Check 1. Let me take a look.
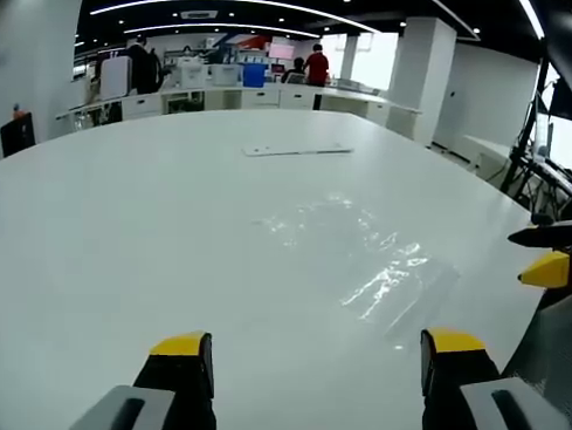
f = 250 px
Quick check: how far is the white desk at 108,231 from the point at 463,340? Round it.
0.4 m.

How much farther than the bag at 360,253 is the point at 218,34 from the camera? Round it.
4.6 m.

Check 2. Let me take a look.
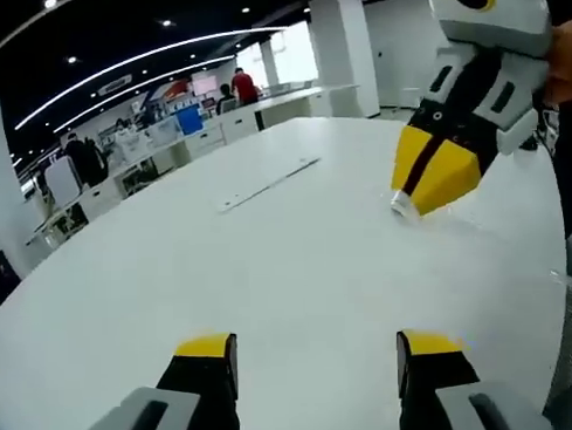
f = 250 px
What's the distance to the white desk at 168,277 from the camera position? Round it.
0.4 m.

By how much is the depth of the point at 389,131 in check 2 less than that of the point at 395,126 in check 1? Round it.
3.1 m.

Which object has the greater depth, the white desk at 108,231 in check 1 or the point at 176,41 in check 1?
The point at 176,41 in check 1.

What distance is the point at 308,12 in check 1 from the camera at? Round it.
4.7 m.

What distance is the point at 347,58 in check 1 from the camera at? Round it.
5.6 m.

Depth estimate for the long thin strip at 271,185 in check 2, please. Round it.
0.6 m.

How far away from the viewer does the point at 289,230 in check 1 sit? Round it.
0.3 m.

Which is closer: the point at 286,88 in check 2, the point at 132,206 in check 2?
The point at 132,206 in check 2.

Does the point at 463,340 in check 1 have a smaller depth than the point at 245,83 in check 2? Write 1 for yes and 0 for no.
1

